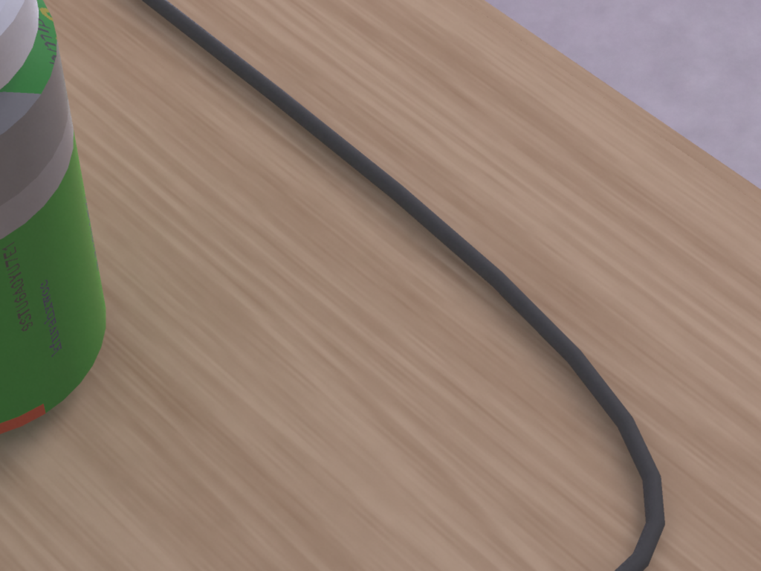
Estimate how far from the lens point (444,13) is.
[a] 13 inches
[b] 20 inches
[c] 8 inches
[b] 20 inches
Is point (224,439) nearer than 30 inches to the camera or not?
[a] No
[b] Yes
[b] Yes
What's the camera's distance to point (245,187)?
[a] 10 inches
[b] 19 inches
[b] 19 inches
